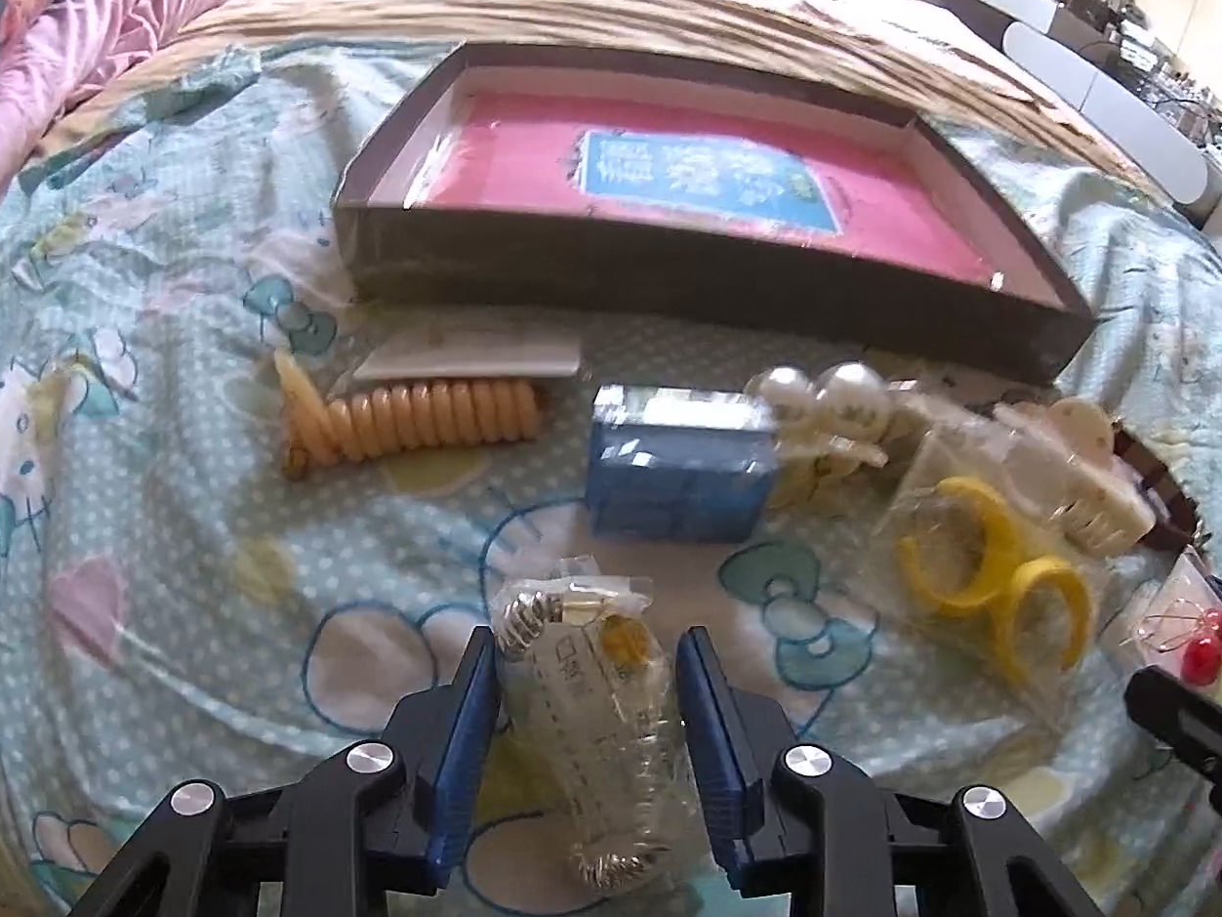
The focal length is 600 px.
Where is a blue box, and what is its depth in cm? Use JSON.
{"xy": [681, 464], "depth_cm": 13.0}
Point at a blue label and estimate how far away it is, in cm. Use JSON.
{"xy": [730, 177], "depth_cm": 25.5}
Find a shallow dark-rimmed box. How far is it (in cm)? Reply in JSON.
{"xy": [556, 177], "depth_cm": 24.4}
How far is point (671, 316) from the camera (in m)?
0.198
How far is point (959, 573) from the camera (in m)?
0.138
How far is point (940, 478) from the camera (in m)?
0.142
